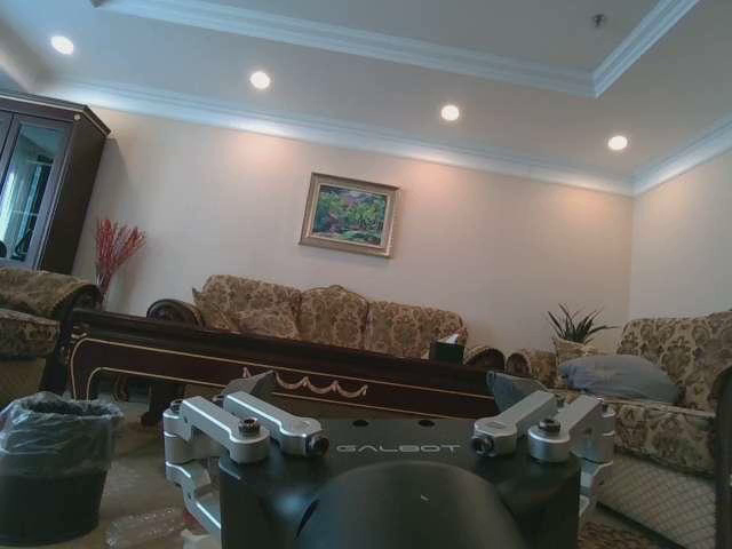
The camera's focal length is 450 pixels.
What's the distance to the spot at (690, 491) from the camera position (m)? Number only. 1.34
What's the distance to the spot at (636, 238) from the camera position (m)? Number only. 3.86
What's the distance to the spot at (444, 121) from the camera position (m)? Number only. 3.60
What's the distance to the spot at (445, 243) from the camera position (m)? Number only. 3.77
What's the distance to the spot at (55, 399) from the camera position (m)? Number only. 1.09
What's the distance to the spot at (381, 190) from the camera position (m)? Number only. 3.79
